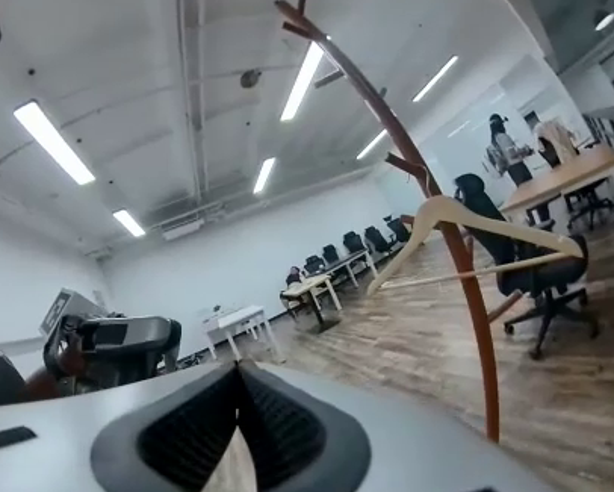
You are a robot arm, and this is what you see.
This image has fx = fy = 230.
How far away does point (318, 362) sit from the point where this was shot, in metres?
Approximately 2.351 m.
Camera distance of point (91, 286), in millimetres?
About 3062 mm.
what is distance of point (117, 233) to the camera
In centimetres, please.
The camera is 371.7 cm from point (117, 233).
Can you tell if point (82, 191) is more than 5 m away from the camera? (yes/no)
No
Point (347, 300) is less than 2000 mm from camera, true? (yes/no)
No
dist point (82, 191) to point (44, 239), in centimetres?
Best guess: 108.2 cm.
